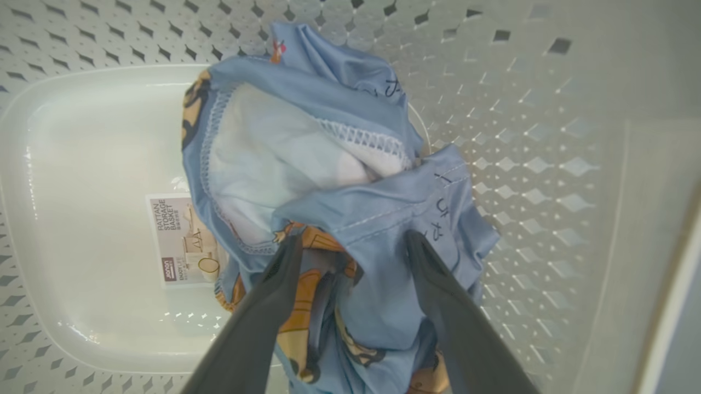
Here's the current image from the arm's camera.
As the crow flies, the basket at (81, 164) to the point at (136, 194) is 3 centimeters.
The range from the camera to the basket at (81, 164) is 14 centimeters.
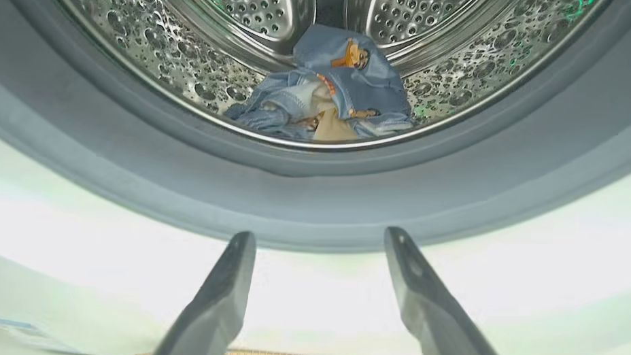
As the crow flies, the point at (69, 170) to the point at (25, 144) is 2 centimeters.
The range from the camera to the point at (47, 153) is 15 centimeters.
